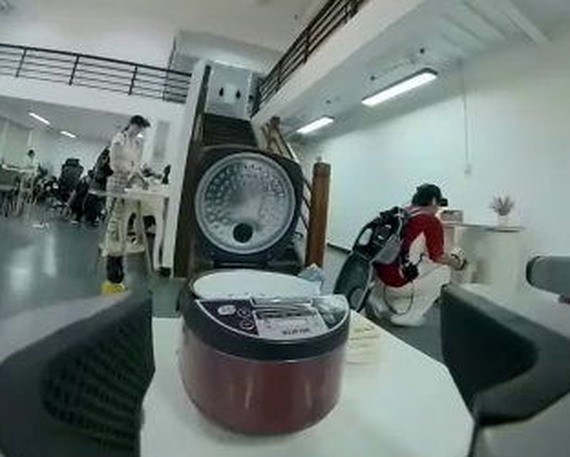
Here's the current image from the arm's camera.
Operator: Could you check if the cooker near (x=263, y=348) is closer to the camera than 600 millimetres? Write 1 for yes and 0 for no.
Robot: 1
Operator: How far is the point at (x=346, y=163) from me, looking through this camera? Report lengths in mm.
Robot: About 4512 millimetres from the camera.
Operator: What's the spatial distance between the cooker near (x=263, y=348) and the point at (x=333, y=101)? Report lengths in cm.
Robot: Approximately 444.5 centimetres.
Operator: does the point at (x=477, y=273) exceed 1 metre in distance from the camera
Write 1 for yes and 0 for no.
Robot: 1
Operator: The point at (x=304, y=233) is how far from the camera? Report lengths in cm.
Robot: The depth is 351.0 centimetres.
